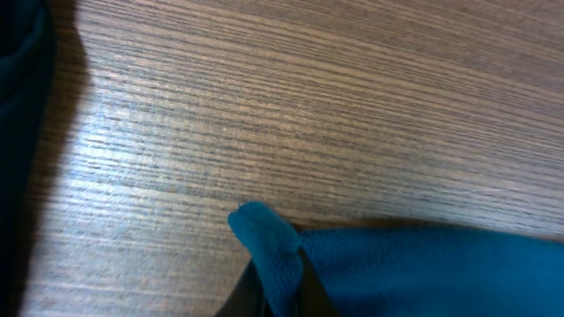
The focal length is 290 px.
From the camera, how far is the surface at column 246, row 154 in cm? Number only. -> 10.8
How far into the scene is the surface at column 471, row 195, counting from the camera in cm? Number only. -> 12.2
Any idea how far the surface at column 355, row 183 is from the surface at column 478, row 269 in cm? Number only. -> 6.4
